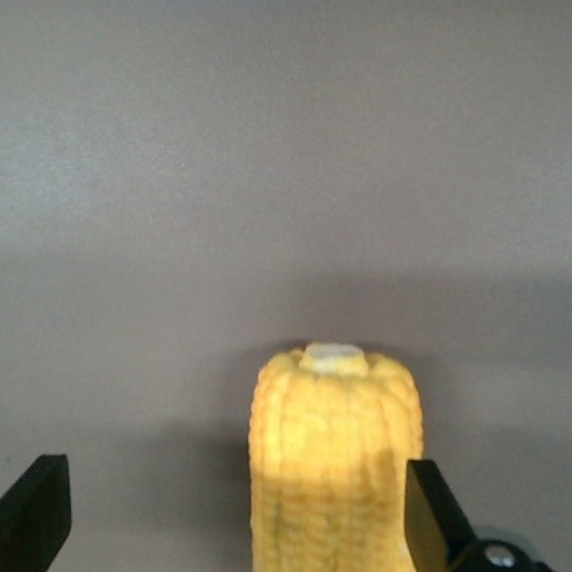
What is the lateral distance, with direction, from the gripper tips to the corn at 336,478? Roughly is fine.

1 in right or so.

